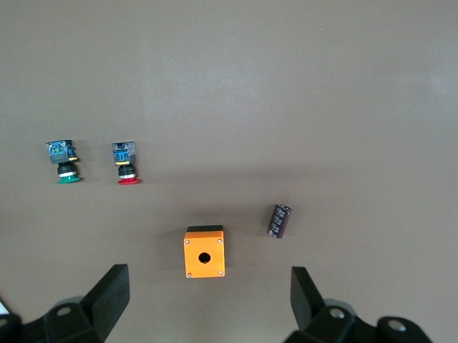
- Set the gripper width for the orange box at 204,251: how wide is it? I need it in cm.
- 7.5 cm
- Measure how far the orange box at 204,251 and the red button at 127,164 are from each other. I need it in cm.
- 21.2 cm
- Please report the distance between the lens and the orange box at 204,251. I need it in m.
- 0.506 m
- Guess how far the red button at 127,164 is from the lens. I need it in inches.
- 19.8 in
